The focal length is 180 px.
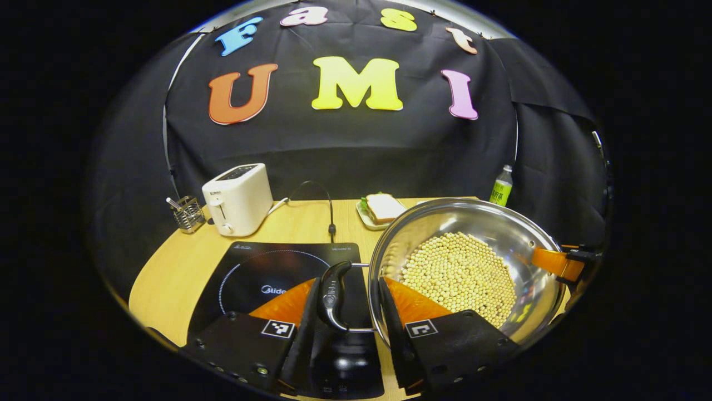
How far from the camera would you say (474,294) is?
0.483 ft

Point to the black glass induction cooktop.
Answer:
(261, 273)

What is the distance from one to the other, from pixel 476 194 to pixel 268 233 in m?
0.838

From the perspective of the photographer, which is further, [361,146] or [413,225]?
[361,146]

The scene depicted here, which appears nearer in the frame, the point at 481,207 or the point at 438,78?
the point at 481,207

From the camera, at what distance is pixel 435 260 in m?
0.199

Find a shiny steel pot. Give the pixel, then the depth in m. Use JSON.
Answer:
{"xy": [489, 233], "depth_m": 0.217}

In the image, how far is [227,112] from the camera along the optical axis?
454 millimetres

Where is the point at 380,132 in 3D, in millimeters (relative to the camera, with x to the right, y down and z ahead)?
(93, -287, 590)

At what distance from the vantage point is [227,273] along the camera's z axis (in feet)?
0.730

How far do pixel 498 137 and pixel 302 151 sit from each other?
2.808 ft

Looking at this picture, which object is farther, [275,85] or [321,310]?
[275,85]

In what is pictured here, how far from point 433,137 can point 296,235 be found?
24.36 inches

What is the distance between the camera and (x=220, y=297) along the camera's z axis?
17.1 centimetres

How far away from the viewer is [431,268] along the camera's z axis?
0.189 meters

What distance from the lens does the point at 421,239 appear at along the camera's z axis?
218mm

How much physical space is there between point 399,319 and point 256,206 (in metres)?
0.452

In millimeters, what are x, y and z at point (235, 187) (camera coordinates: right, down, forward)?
(-262, -38, 329)

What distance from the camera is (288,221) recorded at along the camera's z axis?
46.9cm
